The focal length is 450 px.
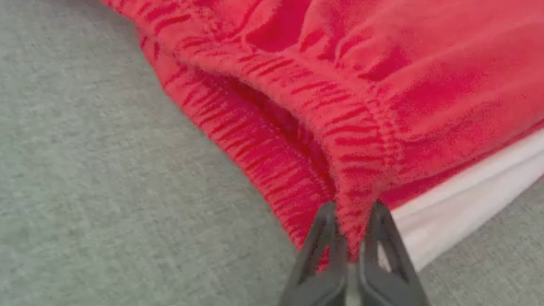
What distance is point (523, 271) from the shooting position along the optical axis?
137mm

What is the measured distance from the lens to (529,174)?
0.153m

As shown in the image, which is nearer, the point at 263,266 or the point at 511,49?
the point at 263,266

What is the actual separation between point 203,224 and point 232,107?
1.41 inches

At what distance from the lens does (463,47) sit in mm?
156

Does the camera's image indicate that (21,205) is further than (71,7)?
No

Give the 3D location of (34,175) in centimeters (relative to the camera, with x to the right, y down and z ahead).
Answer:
(-6.4, 0.6, 13.9)

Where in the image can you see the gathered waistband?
(297, 107)

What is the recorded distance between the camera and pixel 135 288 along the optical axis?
0.403ft

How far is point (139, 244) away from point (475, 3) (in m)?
0.158

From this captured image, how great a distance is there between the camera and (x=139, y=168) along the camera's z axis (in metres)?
0.143

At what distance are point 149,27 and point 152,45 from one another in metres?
0.012

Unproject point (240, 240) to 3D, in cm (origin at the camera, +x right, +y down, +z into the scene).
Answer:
(-0.8, 2.4, 13.2)

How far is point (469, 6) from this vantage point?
0.585 feet

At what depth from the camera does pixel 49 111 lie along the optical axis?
15.4cm

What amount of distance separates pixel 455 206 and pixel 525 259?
34 millimetres

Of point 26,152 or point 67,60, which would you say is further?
point 67,60

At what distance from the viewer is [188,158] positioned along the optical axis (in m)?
0.146
